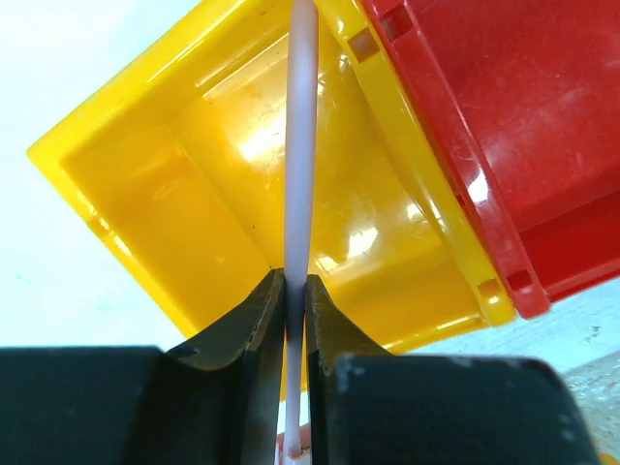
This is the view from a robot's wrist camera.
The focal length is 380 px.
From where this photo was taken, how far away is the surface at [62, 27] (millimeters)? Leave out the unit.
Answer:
185
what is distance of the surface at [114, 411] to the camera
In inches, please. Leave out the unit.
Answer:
1.3
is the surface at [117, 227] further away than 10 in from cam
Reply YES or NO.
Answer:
NO.
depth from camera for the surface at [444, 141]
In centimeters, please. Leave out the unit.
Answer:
11.1
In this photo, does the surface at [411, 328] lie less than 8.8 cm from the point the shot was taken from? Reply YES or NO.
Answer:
NO.
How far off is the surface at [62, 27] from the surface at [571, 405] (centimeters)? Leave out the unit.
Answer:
24.0
